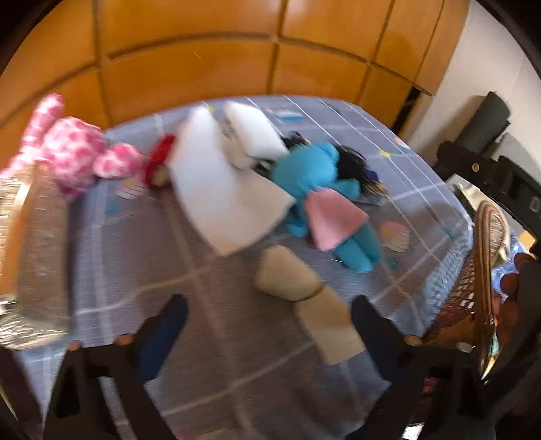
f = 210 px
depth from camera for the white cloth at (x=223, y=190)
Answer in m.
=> Approx. 0.217m
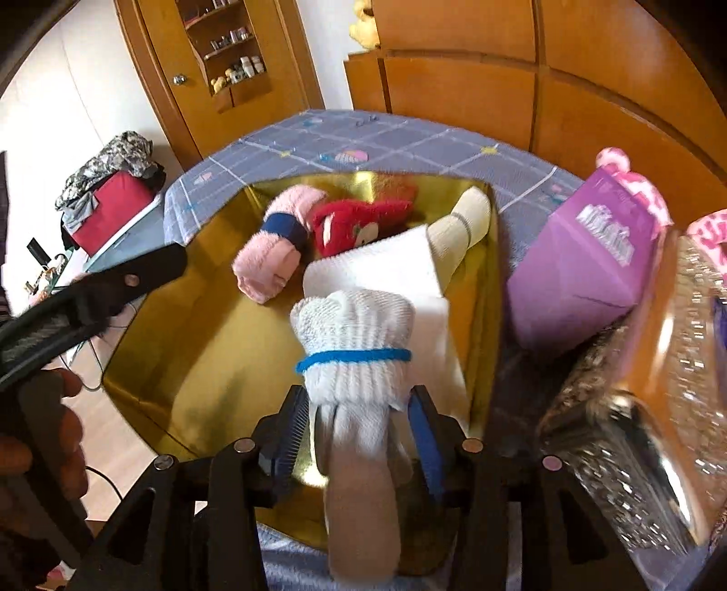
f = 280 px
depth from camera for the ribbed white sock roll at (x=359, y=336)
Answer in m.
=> Approx. 0.102m
